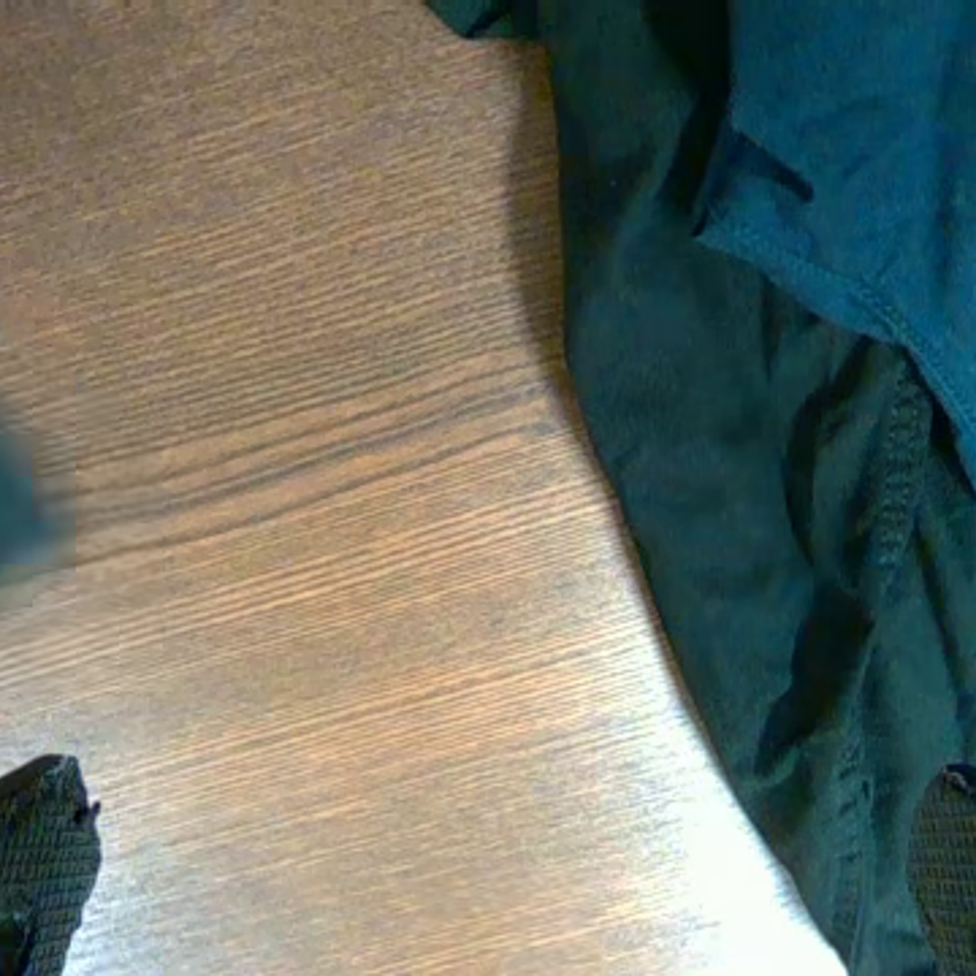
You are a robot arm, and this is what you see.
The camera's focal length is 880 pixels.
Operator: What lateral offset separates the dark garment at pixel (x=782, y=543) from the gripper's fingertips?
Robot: 3.2 in to the right.
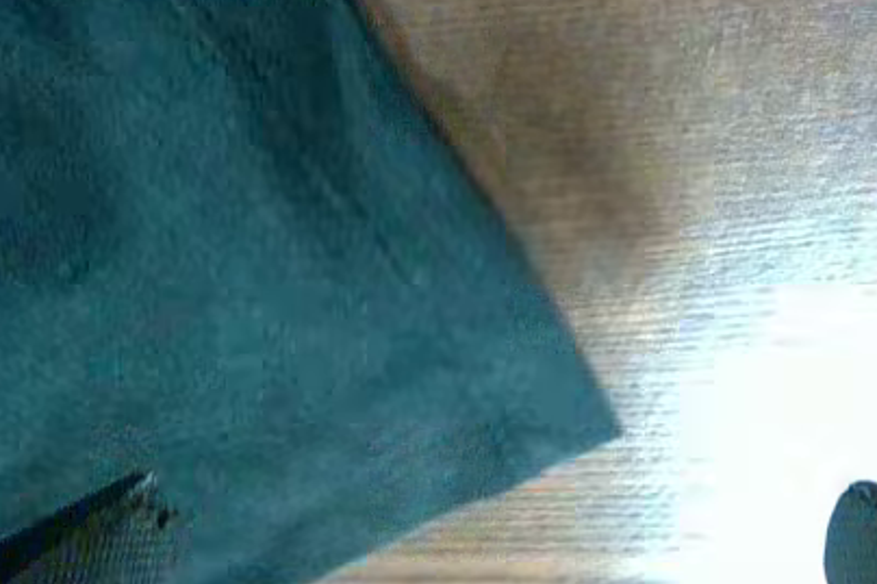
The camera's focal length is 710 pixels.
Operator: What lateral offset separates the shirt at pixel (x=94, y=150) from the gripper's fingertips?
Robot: 2.9 in to the left.
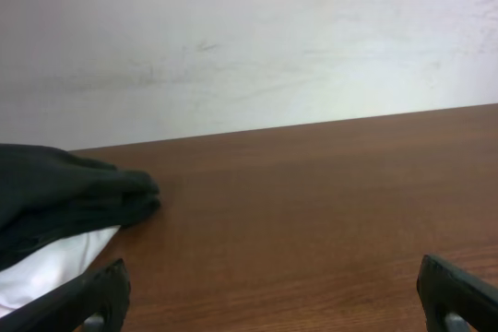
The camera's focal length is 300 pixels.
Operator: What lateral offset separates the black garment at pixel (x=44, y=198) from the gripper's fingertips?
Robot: 8.3 in to the left.
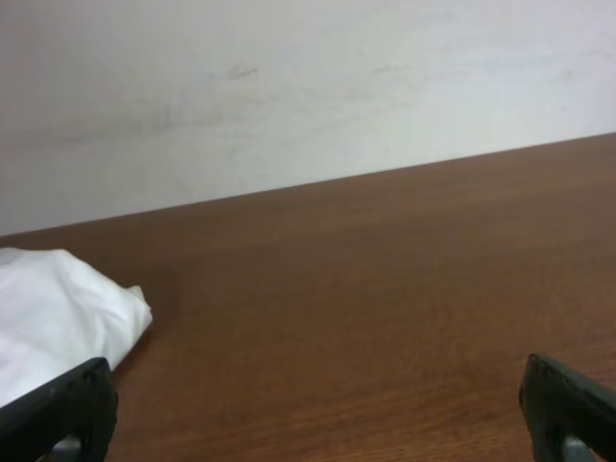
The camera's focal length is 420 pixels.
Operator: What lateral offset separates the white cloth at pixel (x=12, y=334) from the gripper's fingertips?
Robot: 8.7 in to the left.
